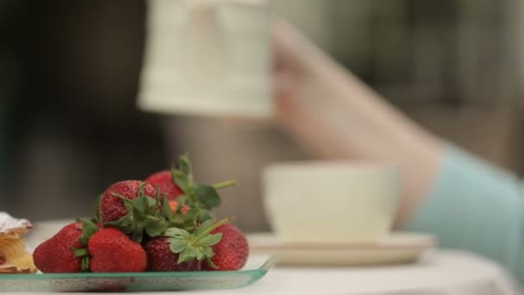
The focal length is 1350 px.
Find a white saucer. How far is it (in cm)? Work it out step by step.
Location: (344, 250)
Opposite edges: (251, 252), (435, 245)
Apparent size = √((435 − 251)² + (252 − 245)²) = 184 px
Physical size ≈ 13.6 cm
Depth = focal length × physical size ÷ apparent size = 1350 × 13.6 ÷ 184 = 99.8 cm
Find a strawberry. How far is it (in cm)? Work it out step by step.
Location: (189, 188)
Opposite edges: (157, 172), (220, 203)
Apparent size = √((220 − 157)² + (203 − 172)²) = 70 px
Physical size ≈ 4.6 cm
Depth = focal length × physical size ÷ apparent size = 1350 × 4.6 ÷ 70 = 88.7 cm
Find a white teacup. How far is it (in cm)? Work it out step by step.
Location: (331, 201)
Opposite edges: (264, 199), (398, 201)
Apparent size = √((398 − 264)² + (201 − 199)²) = 134 px
Physical size ≈ 10.4 cm
Depth = focal length × physical size ÷ apparent size = 1350 × 10.4 ÷ 134 = 104.8 cm
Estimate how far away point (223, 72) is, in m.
1.35
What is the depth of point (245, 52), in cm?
135.5
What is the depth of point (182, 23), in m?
1.33
